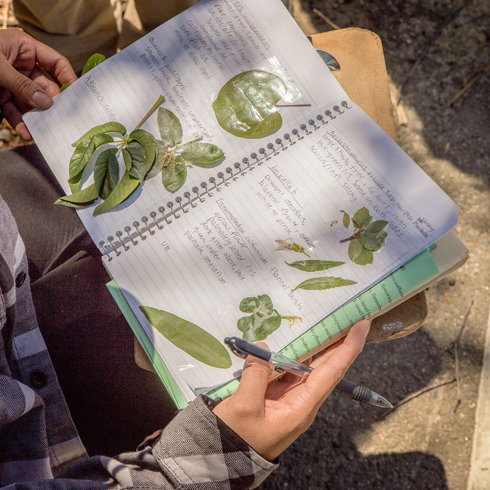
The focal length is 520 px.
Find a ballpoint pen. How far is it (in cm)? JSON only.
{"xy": [301, 371], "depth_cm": 39.8}
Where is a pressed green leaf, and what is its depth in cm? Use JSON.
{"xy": [189, 338], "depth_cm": 39.6}
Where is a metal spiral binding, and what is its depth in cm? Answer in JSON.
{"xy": [210, 186], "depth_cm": 42.2}
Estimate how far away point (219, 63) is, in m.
0.44
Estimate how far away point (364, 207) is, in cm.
40.6
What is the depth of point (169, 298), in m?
0.41
